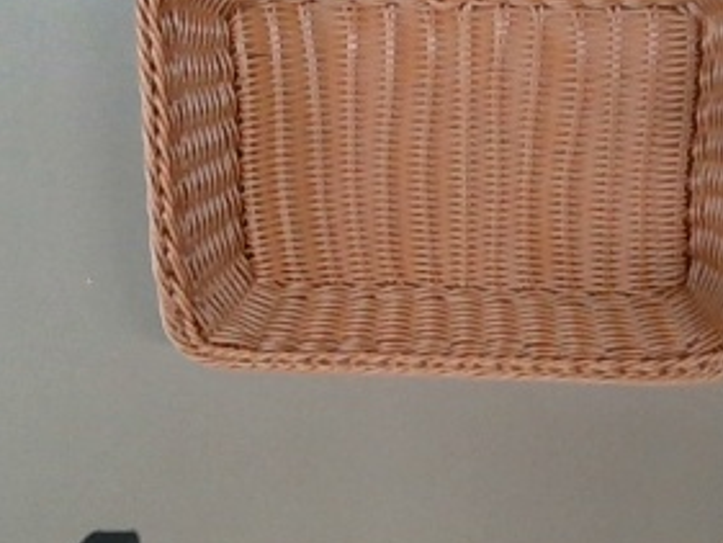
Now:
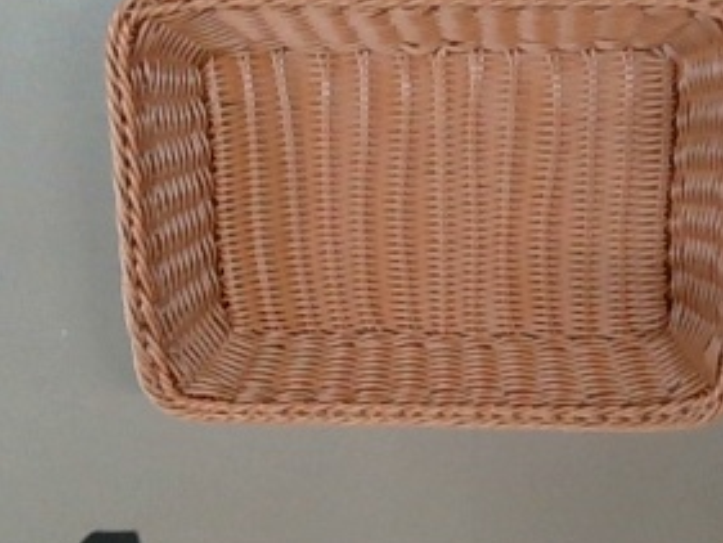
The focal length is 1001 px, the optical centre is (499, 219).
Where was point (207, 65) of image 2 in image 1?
[234, 17]
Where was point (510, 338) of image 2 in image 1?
[530, 292]
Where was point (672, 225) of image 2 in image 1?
[693, 183]
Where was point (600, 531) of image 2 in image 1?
[615, 485]
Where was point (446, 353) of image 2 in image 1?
[466, 306]
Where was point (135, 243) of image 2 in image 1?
[162, 191]
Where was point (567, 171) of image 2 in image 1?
[589, 127]
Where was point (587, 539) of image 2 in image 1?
[602, 493]
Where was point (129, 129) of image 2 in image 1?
[159, 78]
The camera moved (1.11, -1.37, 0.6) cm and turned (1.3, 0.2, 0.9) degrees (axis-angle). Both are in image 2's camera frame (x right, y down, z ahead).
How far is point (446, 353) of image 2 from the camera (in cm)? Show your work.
Same point in image 1: (466, 306)
Lens distortion: small
With the camera's turn undone = (466, 306) rotated by (-1.3, -0.2, -0.9) degrees = (464, 329)
Disparity in y = 329 − 353 = -24 px
Pixels from centre = 329 − 219 = 110 px
Depth = (focal length × move down − pixels from centre × move ahead) / disparity = (1001 × (-1.37) − 110 × 0.6) / (-24) = (-1371.37 − 66) / (-24) = -1437.37 / (-24) = 59.9 cm
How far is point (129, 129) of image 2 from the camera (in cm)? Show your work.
Same point in image 1: (159, 78)
Lens distortion: small
With the camera's turn undone = (159, 78) rotated by (-1.3, -0.2, -0.9) degrees = (154, 106)
Disparity in x = 154 − 129 = 25 px
Pixels from centre = 154 − 499 = -345 px
Depth = (focal length × move right − pixels from centre × move ahead) / disparity = (1001 × 1.11 − (-345) × 0.6) / 25 = (1111.11 − (-207)) / 25 = 1318.11 / 25 = 52.7 cm
